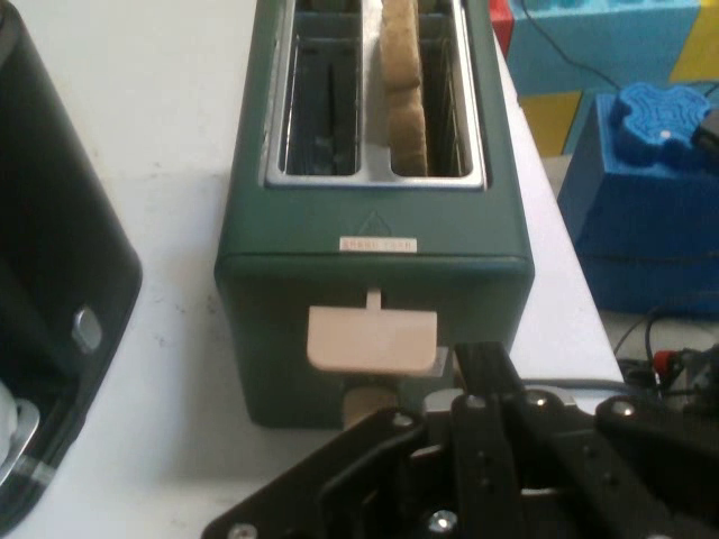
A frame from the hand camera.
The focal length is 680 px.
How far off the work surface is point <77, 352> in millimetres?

40 millimeters

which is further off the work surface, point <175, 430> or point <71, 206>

point <71, 206>

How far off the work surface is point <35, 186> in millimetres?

129 millimeters

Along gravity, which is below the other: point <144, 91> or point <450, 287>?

point <144, 91>

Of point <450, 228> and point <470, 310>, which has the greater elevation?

point <450, 228>

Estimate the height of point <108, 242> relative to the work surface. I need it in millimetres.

58 millimeters

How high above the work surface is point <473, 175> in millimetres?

156 millimeters

